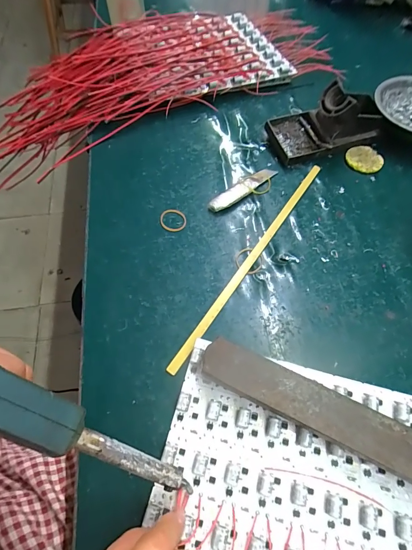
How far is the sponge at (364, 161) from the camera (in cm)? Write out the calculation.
Opposite edges: (345, 159), (384, 159)
Actual size parallel to the image plane ≈ 5.2 cm
Size in the image = 384 - 345 = 39 px
Focal length ≈ 320 px
Depth = focal length * actual size / size in the image = 320 * 5.2 / 39 = 42.7 cm
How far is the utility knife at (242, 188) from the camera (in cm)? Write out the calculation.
Opposite edges: (208, 209), (272, 170)
Actual size parallel to the image plane ≈ 9.1 cm
Size in the image = sqrt((272 - 208)^2 + (209 - 170)^2) = 75 px
Depth = focal length * actual size / size in the image = 320 * 9.1 / 75 = 38.8 cm
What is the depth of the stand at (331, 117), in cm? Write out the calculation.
Opposite edges: (274, 152), (373, 99)
Actual size parallel to the image plane ≈ 14.6 cm
Size in the image = sqrt((373 - 274)^2 + (152 - 99)^2) = 112 px
Depth = focal length * actual size / size in the image = 320 * 14.6 / 112 = 41.7 cm
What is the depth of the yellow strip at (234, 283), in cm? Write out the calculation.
Opposite edges: (318, 167), (169, 373)
Actual size parallel to the image plane ≈ 27.7 cm
Size in the image = sqrt((318 - 169)^2 + (373 - 167)^2) = 254 px
Depth = focal length * actual size / size in the image = 320 * 27.7 / 254 = 34.9 cm
